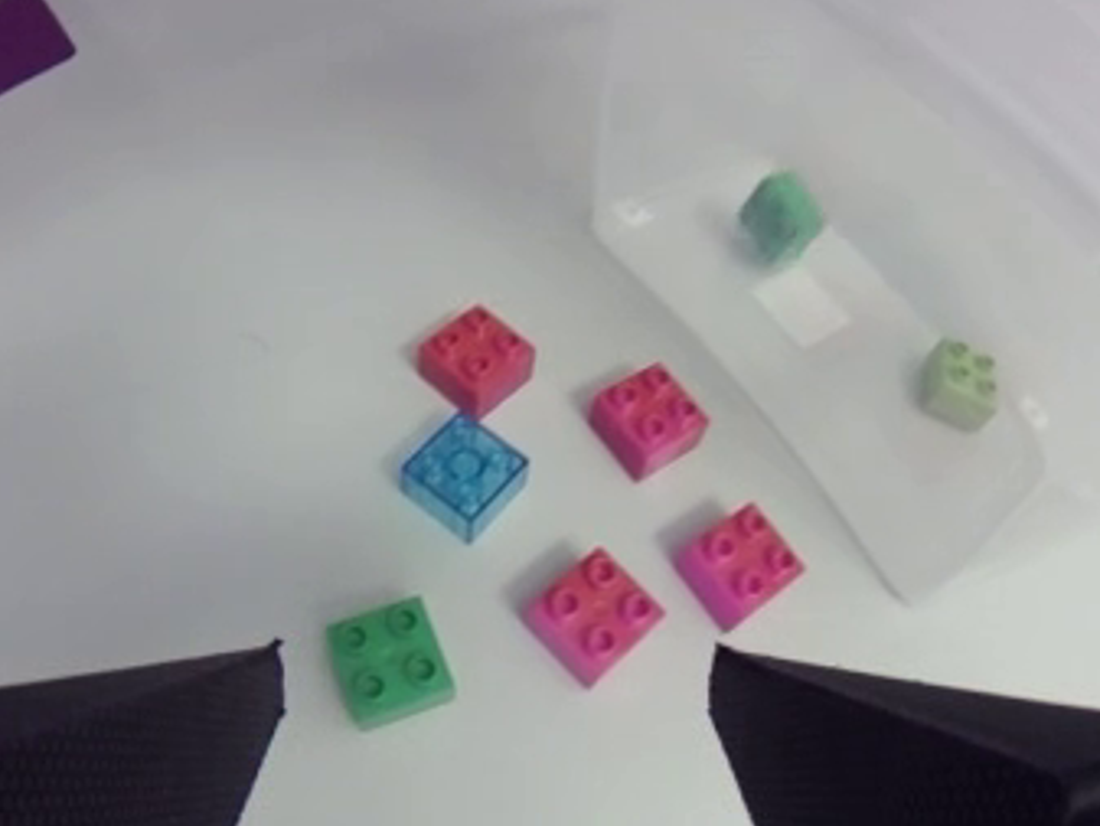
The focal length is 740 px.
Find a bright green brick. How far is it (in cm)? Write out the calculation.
Pixel: (393, 677)
Endpoints: (372, 610), (407, 715)
Apparent size = sqrt((407 - 372)^2 + (715 - 610)^2) = 111 px
True size ≈ 3.4 cm
Depth = focal length * true size / apparent size = 740 * 3.4 / 111 = 22.7 cm
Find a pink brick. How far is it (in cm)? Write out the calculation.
Pixel: (589, 615)
Endpoints: (552, 652), (631, 578)
Apparent size = sqrt((631 - 552)^2 + (652 - 578)^2) = 108 px
True size ≈ 3.4 cm
Depth = focal length * true size / apparent size = 740 * 3.4 / 108 = 23.3 cm
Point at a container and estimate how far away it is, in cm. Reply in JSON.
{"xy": [1062, 233], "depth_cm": 12.3}
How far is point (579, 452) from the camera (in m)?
0.28
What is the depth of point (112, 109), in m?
0.37
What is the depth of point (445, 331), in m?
0.28
